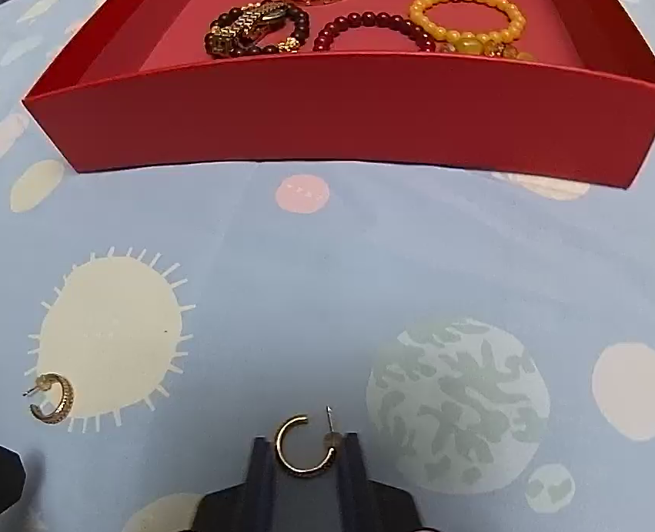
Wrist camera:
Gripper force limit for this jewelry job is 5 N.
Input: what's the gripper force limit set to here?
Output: The gripper force limit is 5 N.
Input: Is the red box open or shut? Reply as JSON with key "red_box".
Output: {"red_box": "open"}
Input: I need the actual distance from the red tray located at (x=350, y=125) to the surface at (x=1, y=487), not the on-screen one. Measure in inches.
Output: 6.3
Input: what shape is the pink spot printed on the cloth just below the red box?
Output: roughly oval
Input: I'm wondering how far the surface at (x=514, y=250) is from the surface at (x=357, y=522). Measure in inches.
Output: 4.0
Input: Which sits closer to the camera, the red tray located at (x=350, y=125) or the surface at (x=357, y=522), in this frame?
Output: surface at (x=357, y=522)
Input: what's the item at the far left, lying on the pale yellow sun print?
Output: a gold hoop earring
